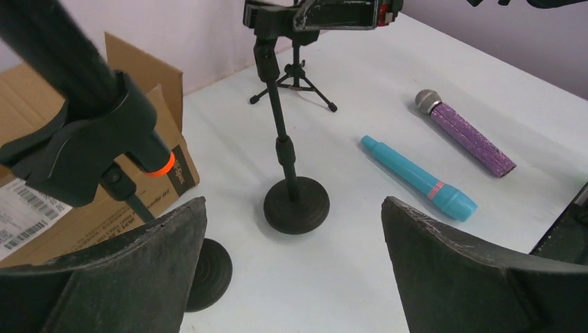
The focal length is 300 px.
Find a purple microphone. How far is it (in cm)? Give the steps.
Position in the image: (498, 164)
Edges: (418, 92), (507, 173)
Span in pixels = √((507 - 418)² + (173 - 92)²) = 120 px
Actual span ≈ 23.5 cm
Depth = focal length × actual span / span in pixels = 300 × 23.5 / 120 = 58.8 cm
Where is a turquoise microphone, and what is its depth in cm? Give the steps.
Position in the image: (454, 202)
Edges: (361, 141), (471, 214)
Span in pixels = √((471 - 361)² + (214 - 141)²) = 132 px
Actual span ≈ 23.1 cm
Depth = focal length × actual span / span in pixels = 300 × 23.1 / 132 = 52.5 cm
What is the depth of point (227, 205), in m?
0.530
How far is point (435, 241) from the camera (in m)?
0.092
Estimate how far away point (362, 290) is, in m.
0.441
